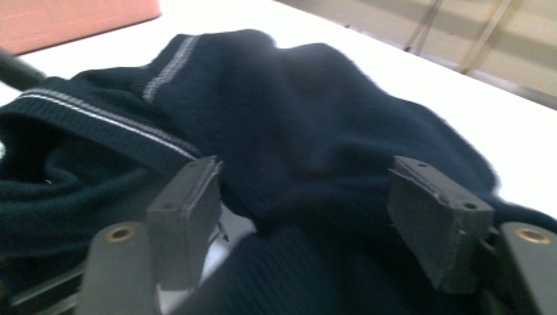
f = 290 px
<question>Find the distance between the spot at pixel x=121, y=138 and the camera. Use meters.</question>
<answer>0.146 meters</answer>
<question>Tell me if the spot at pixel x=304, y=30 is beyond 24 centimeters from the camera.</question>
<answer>yes</answer>
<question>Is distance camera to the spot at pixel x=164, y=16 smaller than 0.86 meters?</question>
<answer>yes</answer>
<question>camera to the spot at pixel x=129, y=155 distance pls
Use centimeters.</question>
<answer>14.2 centimeters</answer>
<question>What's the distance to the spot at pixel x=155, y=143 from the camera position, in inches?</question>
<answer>6.0 inches</answer>
